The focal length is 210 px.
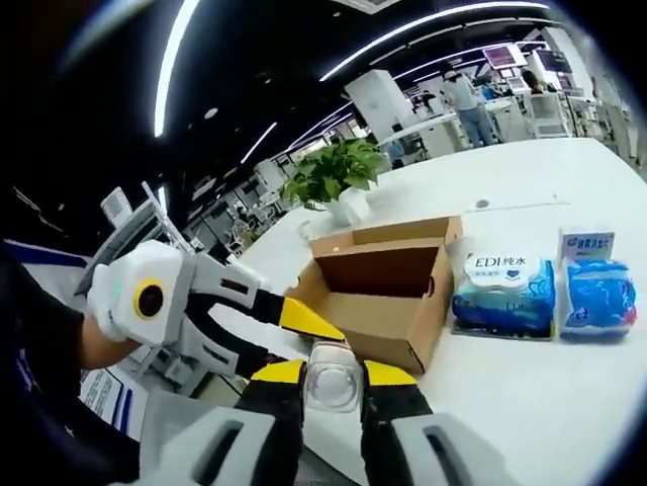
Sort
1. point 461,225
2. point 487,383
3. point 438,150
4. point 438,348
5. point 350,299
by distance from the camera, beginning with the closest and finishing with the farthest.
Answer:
point 487,383, point 438,348, point 461,225, point 350,299, point 438,150

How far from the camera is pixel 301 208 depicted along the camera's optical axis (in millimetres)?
1724

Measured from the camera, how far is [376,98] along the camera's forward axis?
411.1 cm

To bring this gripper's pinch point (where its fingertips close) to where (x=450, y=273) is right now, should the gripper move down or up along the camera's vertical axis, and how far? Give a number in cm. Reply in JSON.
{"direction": "up", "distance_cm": 3.8}

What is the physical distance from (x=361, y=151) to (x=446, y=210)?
1.136 feet

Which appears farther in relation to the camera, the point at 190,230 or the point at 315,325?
the point at 190,230

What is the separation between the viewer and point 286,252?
37.38 inches

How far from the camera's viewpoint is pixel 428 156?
3.59 meters

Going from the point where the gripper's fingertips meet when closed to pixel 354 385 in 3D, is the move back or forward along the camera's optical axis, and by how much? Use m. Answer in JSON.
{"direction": "back", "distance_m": 0.039}

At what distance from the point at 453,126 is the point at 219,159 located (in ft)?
17.20

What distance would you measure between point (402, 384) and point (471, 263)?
24.1 centimetres

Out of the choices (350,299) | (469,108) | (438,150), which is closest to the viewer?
(350,299)

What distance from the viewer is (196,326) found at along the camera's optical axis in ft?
0.46

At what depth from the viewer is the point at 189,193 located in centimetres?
467.9

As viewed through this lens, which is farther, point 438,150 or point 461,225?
point 438,150

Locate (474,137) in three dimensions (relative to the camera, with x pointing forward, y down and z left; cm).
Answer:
(186.8, -154.7, -174.6)

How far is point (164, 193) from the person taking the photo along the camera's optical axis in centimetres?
344.8

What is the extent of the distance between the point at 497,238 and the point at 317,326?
15.17 inches

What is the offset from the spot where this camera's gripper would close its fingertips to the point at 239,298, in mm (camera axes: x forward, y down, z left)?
(17, -29, 80)

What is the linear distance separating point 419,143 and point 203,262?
4708mm

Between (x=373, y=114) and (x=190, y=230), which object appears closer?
(x=373, y=114)

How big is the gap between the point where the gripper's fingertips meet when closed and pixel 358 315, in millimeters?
271

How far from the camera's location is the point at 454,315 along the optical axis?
10.72 inches

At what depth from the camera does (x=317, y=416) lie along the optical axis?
0.26m

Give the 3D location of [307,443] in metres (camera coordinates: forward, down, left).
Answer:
(0.222, 0.259, 0.036)

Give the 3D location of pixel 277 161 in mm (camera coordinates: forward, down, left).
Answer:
(5729, -3019, 1664)

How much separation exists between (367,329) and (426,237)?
240mm
